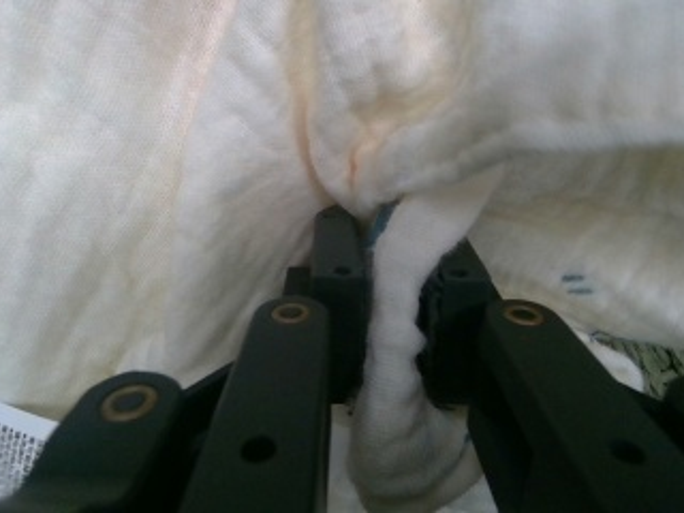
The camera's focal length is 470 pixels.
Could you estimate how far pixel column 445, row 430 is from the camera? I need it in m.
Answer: around 0.090 m
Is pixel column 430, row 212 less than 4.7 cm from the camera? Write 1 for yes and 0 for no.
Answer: 0
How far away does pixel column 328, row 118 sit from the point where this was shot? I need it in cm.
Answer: around 10.1 cm
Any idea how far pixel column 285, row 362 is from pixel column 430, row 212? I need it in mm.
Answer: around 43 mm
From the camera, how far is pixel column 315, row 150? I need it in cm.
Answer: around 10.6 cm
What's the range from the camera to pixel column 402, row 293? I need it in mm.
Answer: around 86 mm
